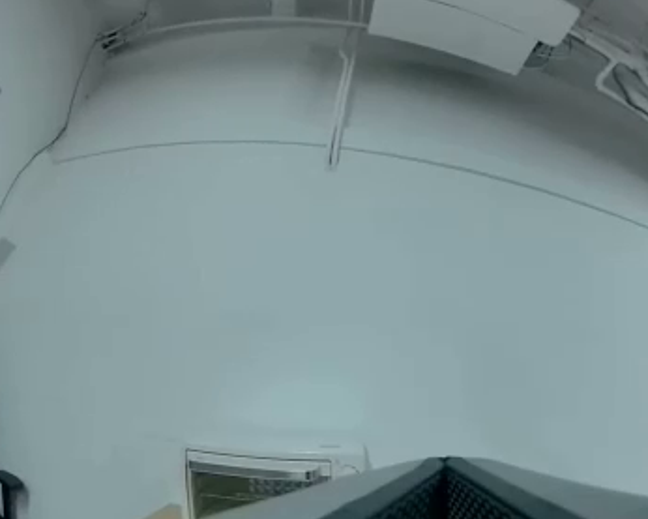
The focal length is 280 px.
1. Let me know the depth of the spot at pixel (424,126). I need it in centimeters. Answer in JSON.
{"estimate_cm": 128.9}
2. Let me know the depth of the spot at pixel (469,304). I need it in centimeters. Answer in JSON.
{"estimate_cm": 87.8}
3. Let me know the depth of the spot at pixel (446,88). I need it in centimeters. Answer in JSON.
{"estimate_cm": 144.0}
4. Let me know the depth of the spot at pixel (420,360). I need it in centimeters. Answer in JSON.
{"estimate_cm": 81.4}
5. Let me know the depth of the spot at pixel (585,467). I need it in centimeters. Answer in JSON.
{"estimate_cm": 53.7}
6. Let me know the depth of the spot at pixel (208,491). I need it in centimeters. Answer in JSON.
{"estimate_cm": 51.6}
